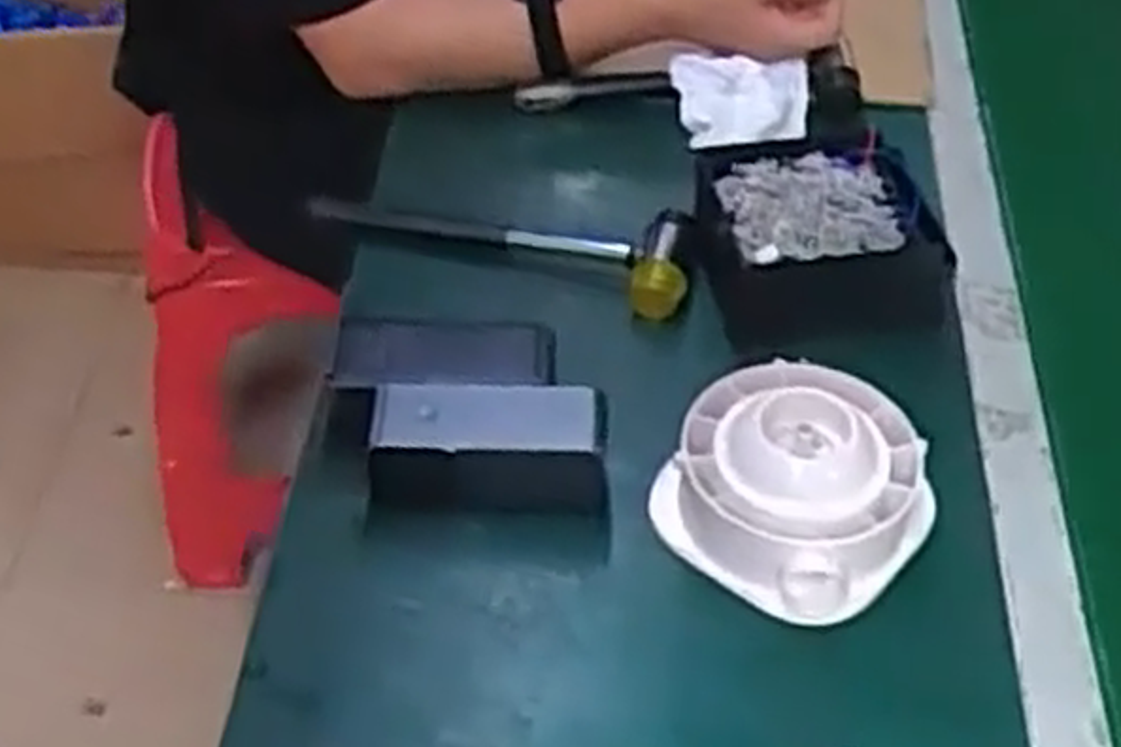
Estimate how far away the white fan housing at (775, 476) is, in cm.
81.5
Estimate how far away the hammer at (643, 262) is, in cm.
98.1
